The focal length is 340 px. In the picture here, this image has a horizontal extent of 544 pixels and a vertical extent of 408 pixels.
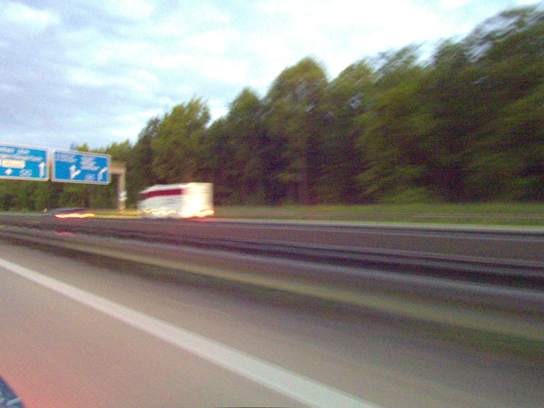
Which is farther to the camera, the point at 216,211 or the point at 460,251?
the point at 216,211

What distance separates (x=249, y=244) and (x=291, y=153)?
4339cm

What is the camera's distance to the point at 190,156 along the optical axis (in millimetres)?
60597

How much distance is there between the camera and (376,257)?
520 cm

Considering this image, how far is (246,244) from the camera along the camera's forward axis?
6861mm

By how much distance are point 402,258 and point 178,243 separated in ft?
17.9

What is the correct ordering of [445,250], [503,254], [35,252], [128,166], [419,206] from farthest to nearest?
[128,166] → [419,206] → [35,252] → [445,250] → [503,254]

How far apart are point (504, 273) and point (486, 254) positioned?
1.65 m

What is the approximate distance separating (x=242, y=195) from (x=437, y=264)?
55380 mm

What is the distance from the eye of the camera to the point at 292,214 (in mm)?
38850

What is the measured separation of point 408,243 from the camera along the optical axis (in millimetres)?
3380

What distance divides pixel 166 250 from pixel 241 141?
50742 mm

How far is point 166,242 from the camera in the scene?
850 centimetres

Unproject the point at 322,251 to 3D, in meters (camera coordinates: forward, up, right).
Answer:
(6.15, -0.83, 0.91)

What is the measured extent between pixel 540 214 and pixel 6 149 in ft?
185

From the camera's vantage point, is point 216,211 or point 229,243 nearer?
point 229,243

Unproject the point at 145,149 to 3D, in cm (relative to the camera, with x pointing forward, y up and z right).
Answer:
(6559, 1044, -2507)

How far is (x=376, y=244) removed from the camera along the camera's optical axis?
140 inches

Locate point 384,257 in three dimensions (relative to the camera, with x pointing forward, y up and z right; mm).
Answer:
(5147, -774, 1670)

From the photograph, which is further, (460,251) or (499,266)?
(499,266)

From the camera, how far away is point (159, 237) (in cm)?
888

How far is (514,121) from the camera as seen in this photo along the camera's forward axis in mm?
27848

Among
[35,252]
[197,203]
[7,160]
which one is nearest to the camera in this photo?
[35,252]
